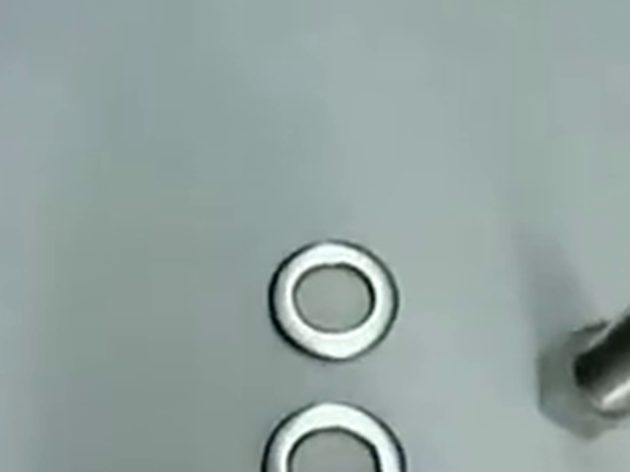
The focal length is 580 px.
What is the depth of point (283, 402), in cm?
14.6
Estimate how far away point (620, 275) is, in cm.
17.9
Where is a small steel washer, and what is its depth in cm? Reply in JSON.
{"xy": [338, 348], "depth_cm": 15.5}
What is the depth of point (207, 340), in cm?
15.3
